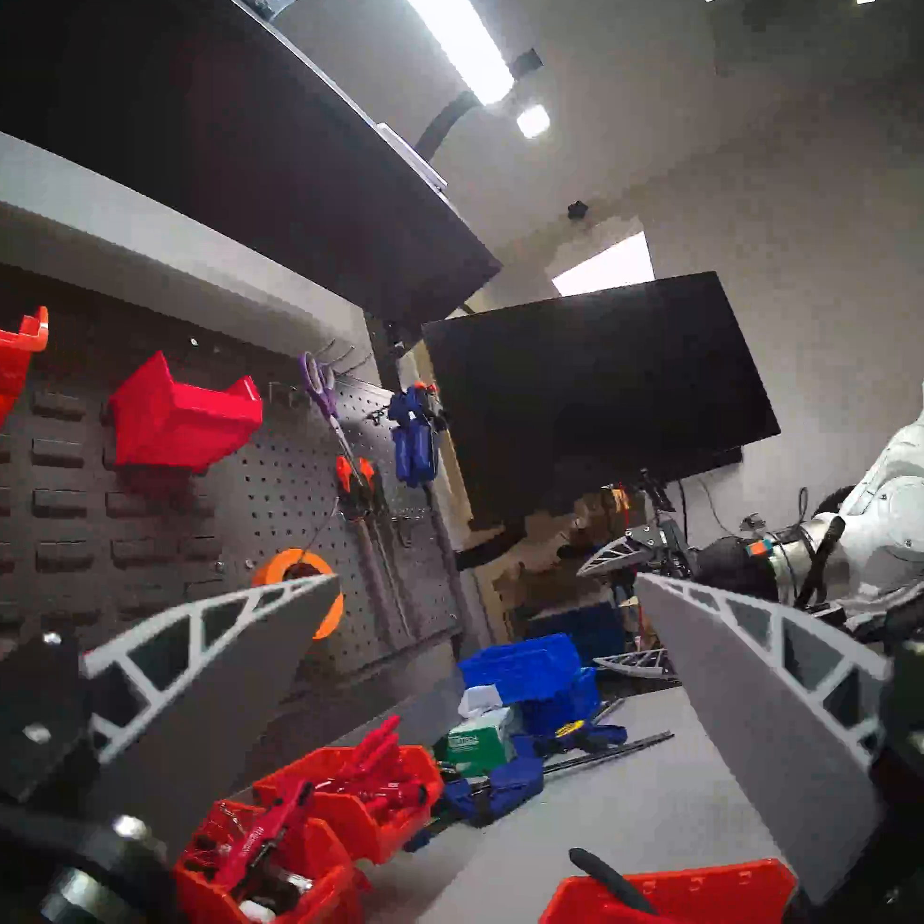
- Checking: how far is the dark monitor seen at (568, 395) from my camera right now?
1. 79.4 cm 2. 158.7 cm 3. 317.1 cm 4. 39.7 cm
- 1
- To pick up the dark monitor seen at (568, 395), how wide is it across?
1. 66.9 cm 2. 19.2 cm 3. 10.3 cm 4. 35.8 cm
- 4
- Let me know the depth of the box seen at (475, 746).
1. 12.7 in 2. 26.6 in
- 2
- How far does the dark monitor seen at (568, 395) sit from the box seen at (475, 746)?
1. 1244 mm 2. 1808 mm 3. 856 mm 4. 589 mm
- 4
